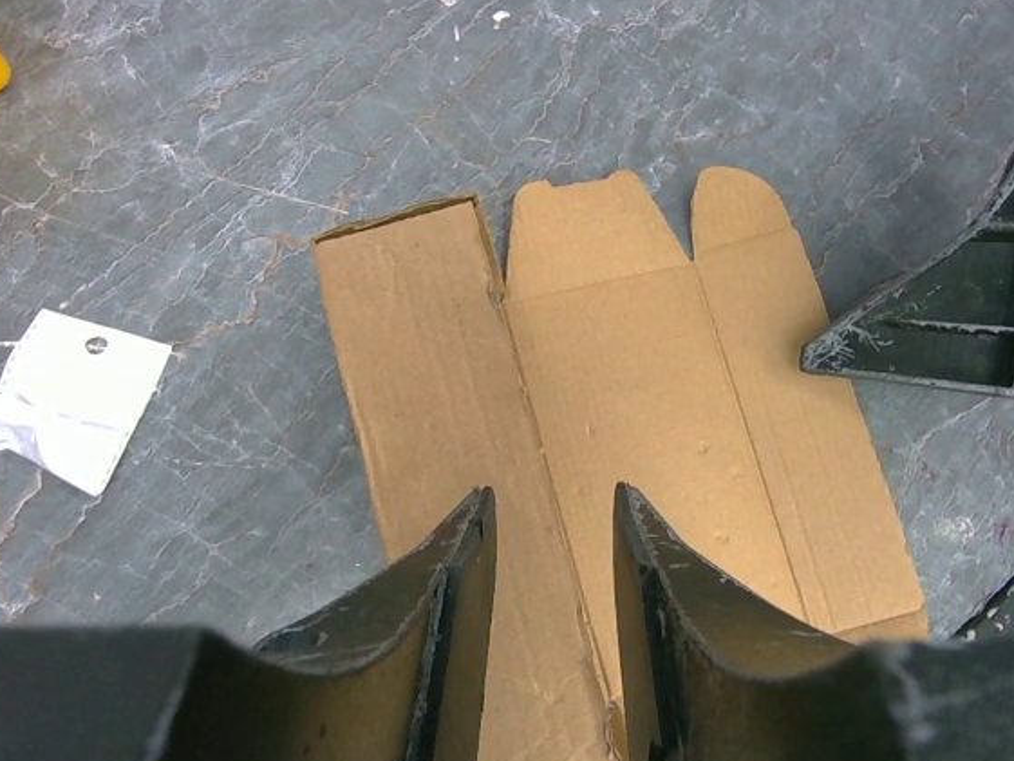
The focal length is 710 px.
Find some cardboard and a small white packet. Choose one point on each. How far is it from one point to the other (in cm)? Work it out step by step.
Cardboard: at (633, 362), depth ≈ 31.0 cm
Small white packet: at (67, 403), depth ≈ 26.6 cm
Difference in the image plane ≈ 21.9 cm
Depth difference = 31.0 - 26.6 = 4.4 cm
Straight-line distance = √(difference in the image plane² + depth difference²) = √(21.9² + 4.4²) = 22.3 cm
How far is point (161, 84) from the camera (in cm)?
30.1
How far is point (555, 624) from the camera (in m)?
0.19
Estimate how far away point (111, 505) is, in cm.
26.9
